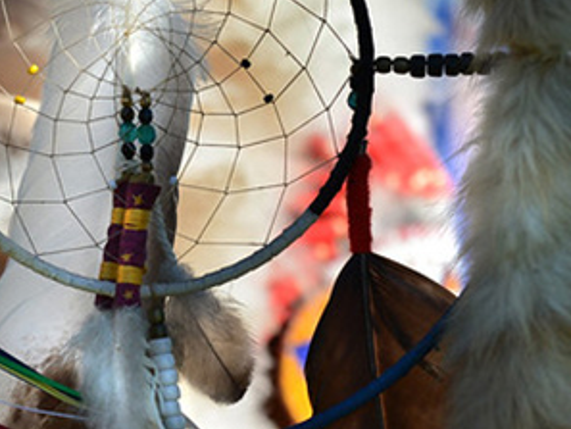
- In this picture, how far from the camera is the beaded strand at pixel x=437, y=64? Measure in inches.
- The estimated depth of the beaded strand at pixel x=437, y=64 from the camera is 23.0 in.
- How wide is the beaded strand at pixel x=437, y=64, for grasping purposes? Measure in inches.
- The beaded strand at pixel x=437, y=64 is roughly 0.3 in across.
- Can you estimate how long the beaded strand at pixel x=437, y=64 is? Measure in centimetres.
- Tip to tip, the beaded strand at pixel x=437, y=64 measures about 4.1 cm.
